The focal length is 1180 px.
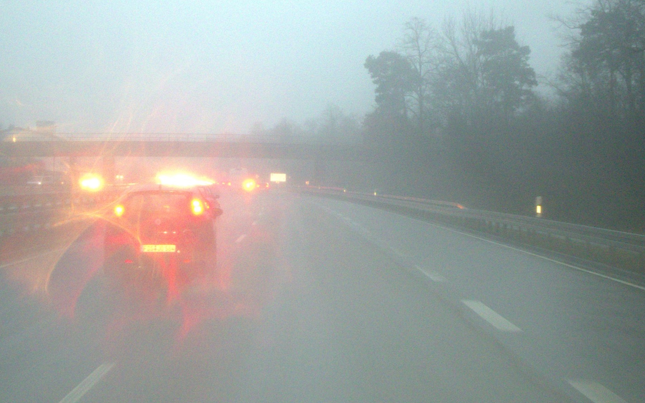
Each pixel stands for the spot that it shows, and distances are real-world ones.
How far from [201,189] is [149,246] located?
1.10 m

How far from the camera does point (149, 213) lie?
16.4 meters

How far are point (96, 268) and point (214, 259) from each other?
1.62 m

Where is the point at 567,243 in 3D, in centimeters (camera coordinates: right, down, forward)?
(632, 108, 3048)

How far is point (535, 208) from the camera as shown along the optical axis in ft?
101

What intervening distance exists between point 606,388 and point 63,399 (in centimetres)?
388

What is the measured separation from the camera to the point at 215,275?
53.8 ft

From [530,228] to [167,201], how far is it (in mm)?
16126

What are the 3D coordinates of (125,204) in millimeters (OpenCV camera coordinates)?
(-2730, 46, 16330)

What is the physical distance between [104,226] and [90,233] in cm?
23

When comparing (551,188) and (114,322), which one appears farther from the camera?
(551,188)

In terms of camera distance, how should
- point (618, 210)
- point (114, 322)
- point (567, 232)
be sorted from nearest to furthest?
1. point (114, 322)
2. point (567, 232)
3. point (618, 210)

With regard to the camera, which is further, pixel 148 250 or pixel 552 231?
pixel 552 231

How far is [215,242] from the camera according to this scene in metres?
16.4

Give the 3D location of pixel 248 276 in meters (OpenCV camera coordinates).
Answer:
(-1.03, 1.03, 16.41)

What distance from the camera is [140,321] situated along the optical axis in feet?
53.4

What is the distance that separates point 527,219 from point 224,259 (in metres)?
15.6

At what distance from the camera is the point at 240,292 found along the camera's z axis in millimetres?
16377

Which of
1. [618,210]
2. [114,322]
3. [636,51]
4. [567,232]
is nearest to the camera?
[114,322]

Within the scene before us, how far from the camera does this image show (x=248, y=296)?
1634 cm

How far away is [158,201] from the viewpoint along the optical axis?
16.4 m

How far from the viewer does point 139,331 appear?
53.0ft

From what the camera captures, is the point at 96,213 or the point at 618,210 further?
the point at 618,210
